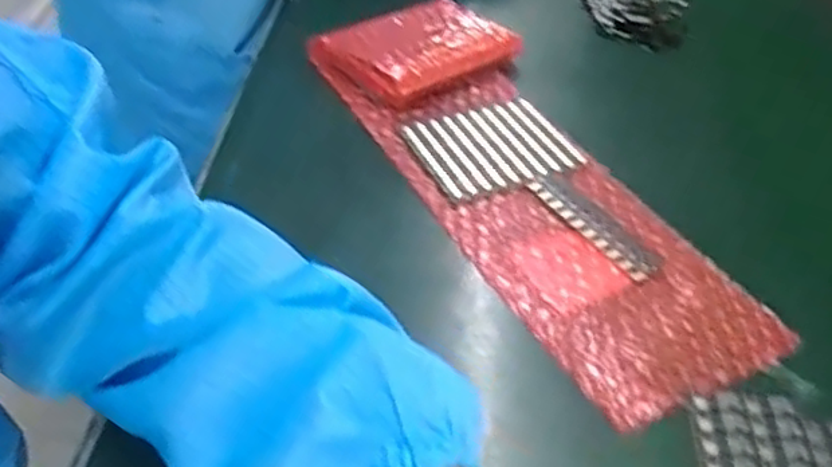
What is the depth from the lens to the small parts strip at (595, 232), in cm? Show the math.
Opposite edges: (538, 177), (654, 274)
True span parallel to the image plane ~ 9.0 cm
Span in pixels = sqrt((654 - 538)**2 + (274 - 177)**2) = 151 px
Focal length ~ 790 px
Distance from the camera = focal length * true span / span in pixels = 790 * 9.0 / 151 = 47.1 cm
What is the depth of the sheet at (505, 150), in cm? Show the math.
Opposite edges: (401, 128), (586, 161)
True span parallel to the image plane ~ 12.6 cm
Span in pixels = sqrt((586 - 401)**2 + (161 - 128)**2) = 188 px
Distance from the camera = focal length * true span / span in pixels = 790 * 12.6 / 188 = 52.9 cm
